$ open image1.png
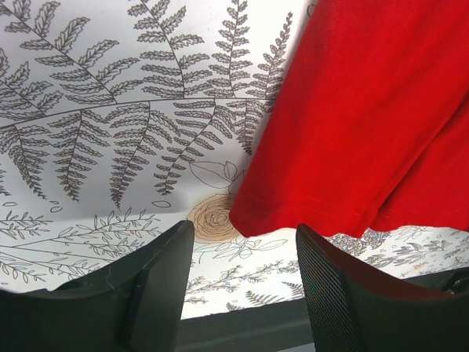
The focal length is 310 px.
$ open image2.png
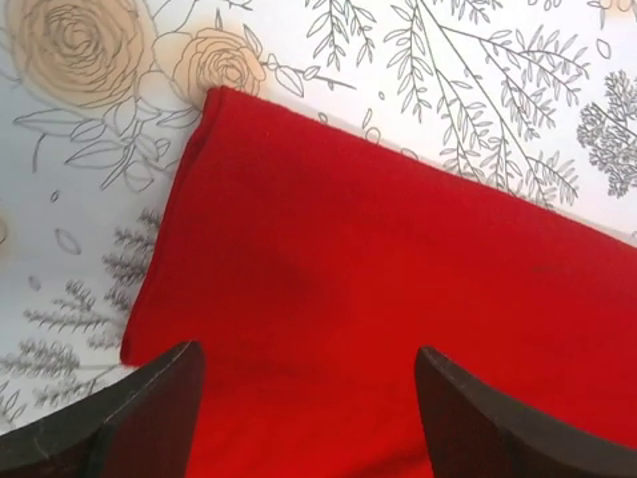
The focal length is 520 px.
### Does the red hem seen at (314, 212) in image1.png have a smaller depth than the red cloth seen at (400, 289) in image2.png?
Yep

